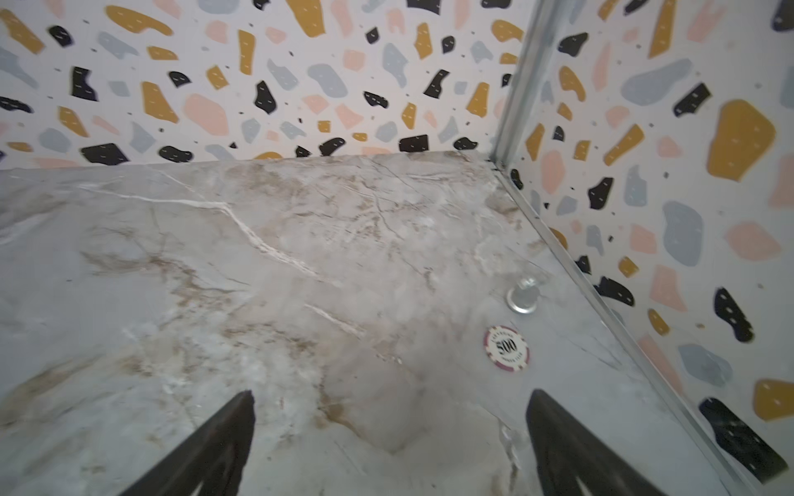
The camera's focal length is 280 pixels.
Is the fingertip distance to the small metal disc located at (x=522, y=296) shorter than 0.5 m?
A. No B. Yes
B

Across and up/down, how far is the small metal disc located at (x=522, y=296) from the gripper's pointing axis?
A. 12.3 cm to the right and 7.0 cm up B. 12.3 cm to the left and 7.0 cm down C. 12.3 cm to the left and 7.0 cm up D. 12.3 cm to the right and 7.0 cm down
D

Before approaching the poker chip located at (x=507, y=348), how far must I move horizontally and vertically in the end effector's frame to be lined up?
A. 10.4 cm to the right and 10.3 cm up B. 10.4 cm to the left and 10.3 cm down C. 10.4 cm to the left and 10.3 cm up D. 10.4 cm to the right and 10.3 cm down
D

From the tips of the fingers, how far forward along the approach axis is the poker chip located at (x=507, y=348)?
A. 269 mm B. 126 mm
B

